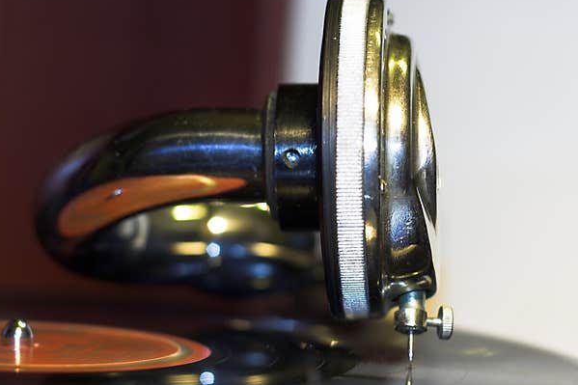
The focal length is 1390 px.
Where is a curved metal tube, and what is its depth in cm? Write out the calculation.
Position in the image: (146, 192)
Opposite edges: (43, 244), (261, 138)
Size in pixels = sqrt((261 - 43)^2 + (244 - 138)^2) = 242 px
Actual size ≈ 4.9 cm
Distance = focal length * actual size / size in pixels = 1390 * 4.9 / 242 = 28.1 cm
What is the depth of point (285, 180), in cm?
26.1
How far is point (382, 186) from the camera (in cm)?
24.5
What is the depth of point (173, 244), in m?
0.352
